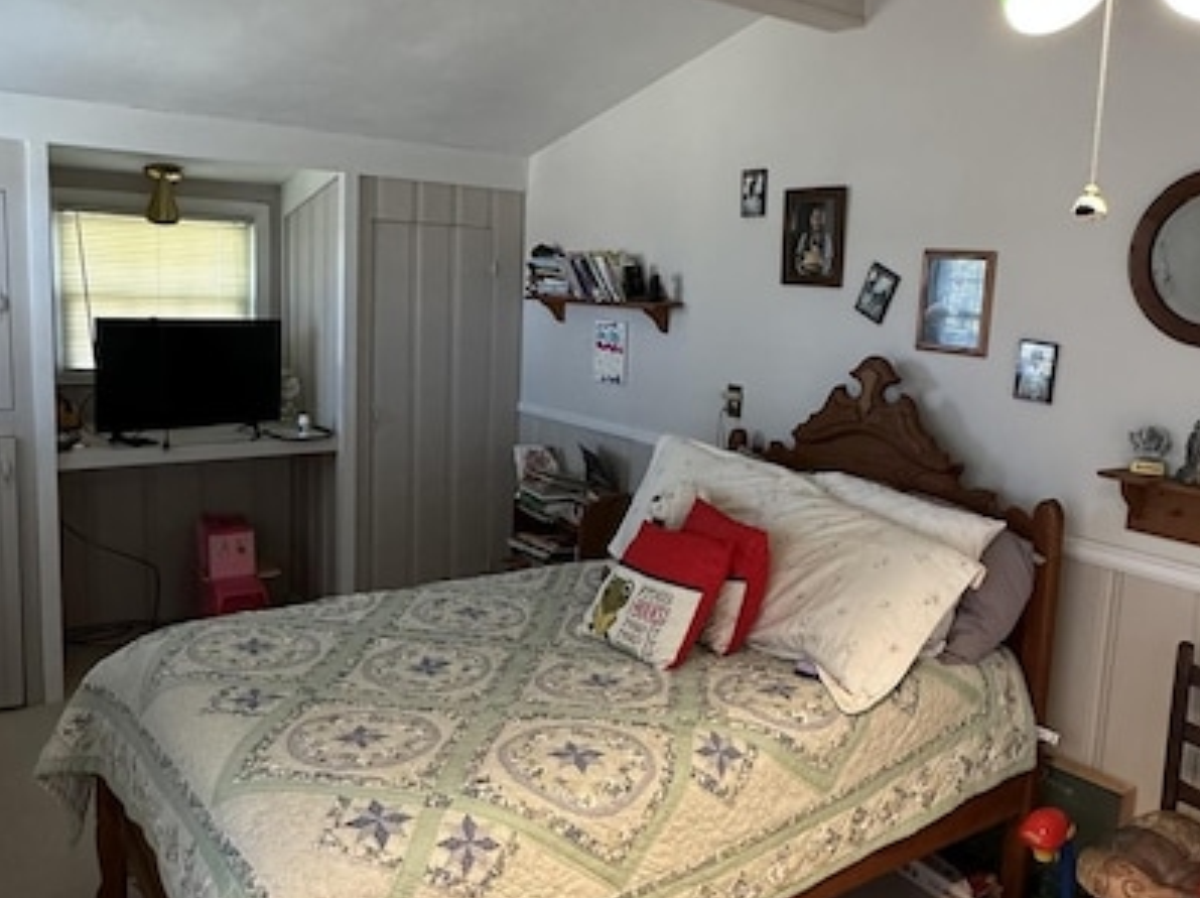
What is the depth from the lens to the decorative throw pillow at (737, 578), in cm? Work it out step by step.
Edge pixels: (704, 500), (729, 654)
Physical span across the view ≈ 38.6 cm
Span in pixels = √((729 − 704)² + (654 − 500)²) = 156 px
Focal length ≈ 1060 px
Depth = focal length × physical span / span in pixels = 1060 × 38.6 / 156 = 262.3 cm
